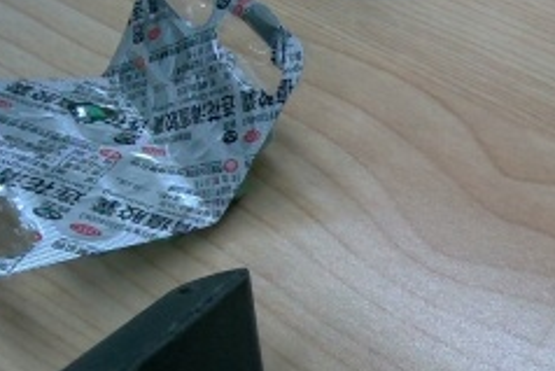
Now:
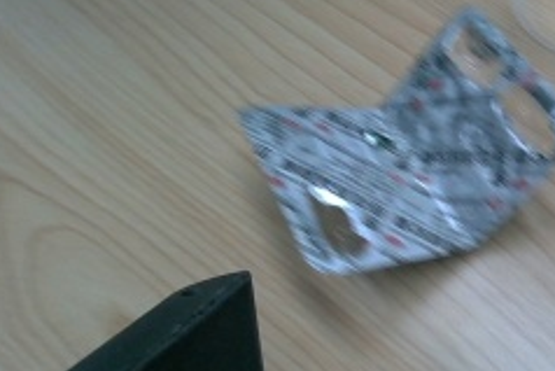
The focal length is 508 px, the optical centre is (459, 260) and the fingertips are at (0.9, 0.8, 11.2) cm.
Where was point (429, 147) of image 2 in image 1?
[157, 112]
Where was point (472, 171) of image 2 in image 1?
[202, 131]
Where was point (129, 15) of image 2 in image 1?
out of view
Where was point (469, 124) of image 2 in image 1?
[192, 74]
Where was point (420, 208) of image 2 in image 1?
[142, 187]
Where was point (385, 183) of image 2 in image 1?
[90, 161]
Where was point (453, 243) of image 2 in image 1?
[183, 222]
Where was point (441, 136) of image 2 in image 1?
[166, 95]
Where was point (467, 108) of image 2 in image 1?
[186, 54]
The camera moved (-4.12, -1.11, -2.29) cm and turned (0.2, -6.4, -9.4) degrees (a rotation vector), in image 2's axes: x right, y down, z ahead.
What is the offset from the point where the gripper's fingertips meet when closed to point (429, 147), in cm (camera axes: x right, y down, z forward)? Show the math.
Match in image 1: (157, 112)
Lens distortion: small
Without the rotation = (157, 112) rotated by (-0.2, 6.4, 9.4) degrees = (255, 82)
Disparity in x = 255 - 429 = -174 px
Pixels from centre = 255 - 459 = -204 px
Depth = (focal length * move right - pixels from centre * move ahead) / disparity = (508 * (-4.12) - (-204) * (-2.29)) / (-174) = (-2092.96 - 467.16) / (-174) = -2560.12 / (-174) = 14.7 cm
Right of the camera = (x - centre x) * depth / focal length = (429 - 459) * 14.7 / 508 = -0.9 cm
Down from the camera = (y - centre y) * depth / focal length = (147 - 260) * 14.7 / 508 = -3.3 cm
Offset = (right, down, depth) - fingertips = (-0.9, -3.3, 14.7) - (0.9, 0.8, 11.2) = (-1.8, -4.1, 3.5) cm
Would the fingertips close on that exact spot? no
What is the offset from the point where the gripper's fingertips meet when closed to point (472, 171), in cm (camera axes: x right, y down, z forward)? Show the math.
Match in image 1: (202, 131)
Lens distortion: small
Without the rotation = (202, 131) rotated by (-0.2, 6.4, 9.4) degrees = (292, 105)
Disparity in x = 292 - 472 = -180 px
Pixels from centre = 292 - 459 = -167 px
Depth = (focal length * move right - pixels from centre * move ahead) / disparity = (508 * (-4.12) - (-167) * (-2.29)) / (-180) = (-2092.96 - 382.43) / (-180) = -2475.39 / (-180) = 13.8 cm
Right of the camera = (x - centre x) * depth / focal length = (472 - 459) * 13.8 / 508 = 0.4 cm
Down from the camera = (y - centre y) * depth / focal length = (171 - 260) * 13.8 / 508 = -2.4 cm
Offset = (right, down, depth) - fingertips = (0.4, -2.4, 13.8) - (0.9, 0.8, 11.2) = (-0.5, -3.2, 2.6) cm
Would the fingertips close on that exact spot? no
